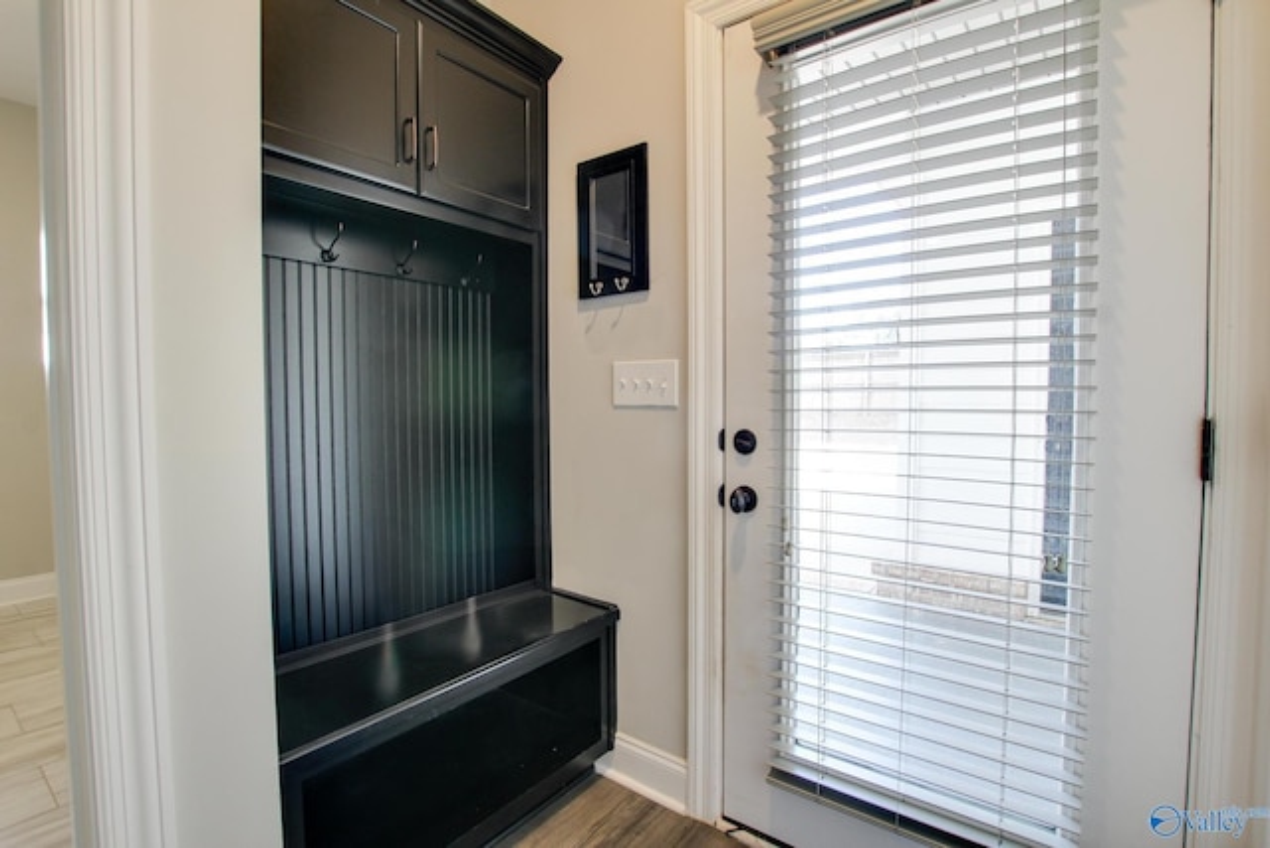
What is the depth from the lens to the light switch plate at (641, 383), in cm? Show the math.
Opposite edges: (611, 383), (679, 383)
True size across the line of sight ≈ 19.2 cm
Size in the image = 679 − 611 = 68 px
Focal length ≈ 540 px
Depth = focal length × true size / size in the image = 540 × 19.2 / 68 = 152.5 cm
